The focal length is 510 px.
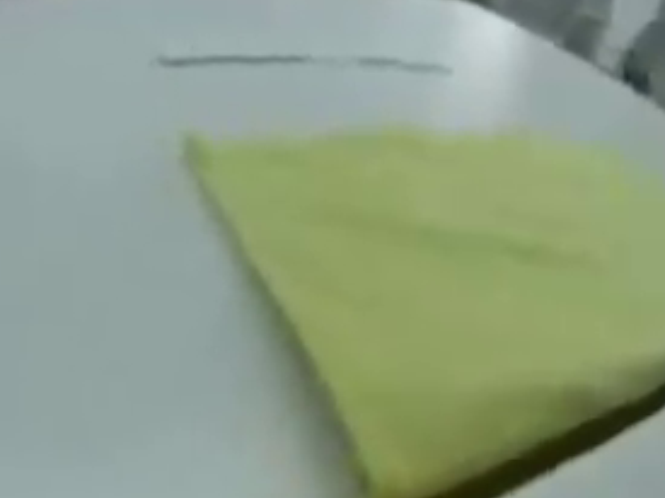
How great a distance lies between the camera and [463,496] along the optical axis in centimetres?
13.3

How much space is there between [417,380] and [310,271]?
62mm

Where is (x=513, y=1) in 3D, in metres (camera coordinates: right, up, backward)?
(0.919, 1.289, -2.299)

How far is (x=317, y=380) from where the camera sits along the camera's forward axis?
0.161m

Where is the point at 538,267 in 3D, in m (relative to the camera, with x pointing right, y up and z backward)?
(0.097, -0.006, -0.230)

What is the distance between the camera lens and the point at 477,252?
22.9 cm

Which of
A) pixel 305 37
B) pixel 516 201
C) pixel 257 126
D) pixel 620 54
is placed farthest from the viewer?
pixel 620 54

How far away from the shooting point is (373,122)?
34.6 cm

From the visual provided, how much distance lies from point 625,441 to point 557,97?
1.502ft

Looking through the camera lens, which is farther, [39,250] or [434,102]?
[434,102]

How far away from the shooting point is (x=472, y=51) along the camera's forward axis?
606 millimetres

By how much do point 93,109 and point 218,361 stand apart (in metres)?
0.235

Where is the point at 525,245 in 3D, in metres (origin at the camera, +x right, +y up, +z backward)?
(0.095, 0.004, -0.242)

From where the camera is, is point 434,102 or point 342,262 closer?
point 342,262

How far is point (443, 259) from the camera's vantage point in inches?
8.64

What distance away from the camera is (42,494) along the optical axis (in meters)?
0.113

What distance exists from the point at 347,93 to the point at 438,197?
0.528 ft

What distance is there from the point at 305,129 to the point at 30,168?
0.166 meters

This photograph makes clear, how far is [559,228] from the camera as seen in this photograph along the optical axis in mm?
264

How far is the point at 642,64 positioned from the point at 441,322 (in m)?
3.686

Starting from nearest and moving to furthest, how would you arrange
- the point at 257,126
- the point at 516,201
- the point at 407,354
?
the point at 407,354 < the point at 516,201 < the point at 257,126

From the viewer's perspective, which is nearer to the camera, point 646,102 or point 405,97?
point 405,97

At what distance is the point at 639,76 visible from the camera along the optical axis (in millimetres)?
2938
